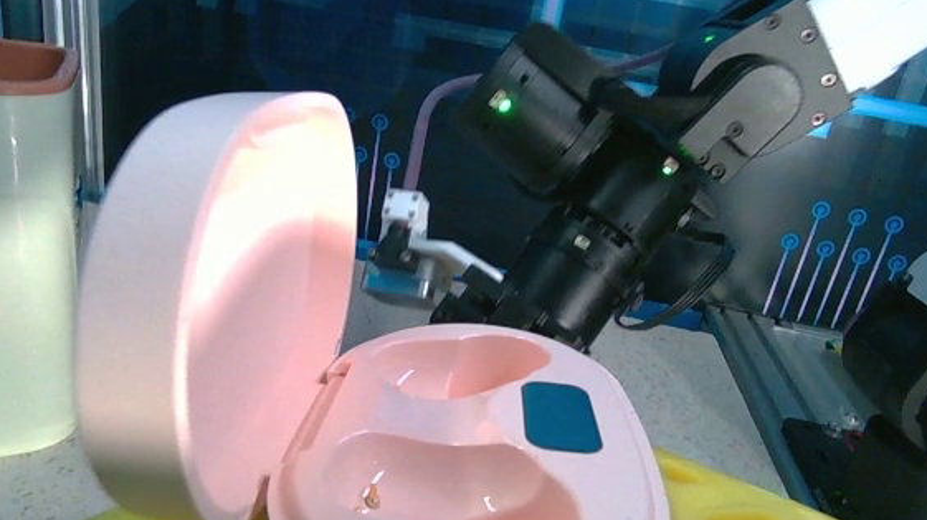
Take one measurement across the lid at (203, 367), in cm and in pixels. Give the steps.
Actual span ≈ 3.7 cm
Edge pixels: (182, 518), (243, 95)
Span in pixels = √((243 - 182)² + (518 - 95)²) = 427 px
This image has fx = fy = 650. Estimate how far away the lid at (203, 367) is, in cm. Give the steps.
Depth = focal length × actual span / span in pixels = 650 × 3.7 / 427 = 5.6 cm
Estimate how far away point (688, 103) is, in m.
0.285
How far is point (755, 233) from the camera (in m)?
0.667
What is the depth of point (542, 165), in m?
0.309
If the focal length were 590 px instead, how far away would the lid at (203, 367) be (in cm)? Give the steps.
Depth = focal length × actual span / span in pixels = 590 × 3.7 / 427 = 5.1 cm
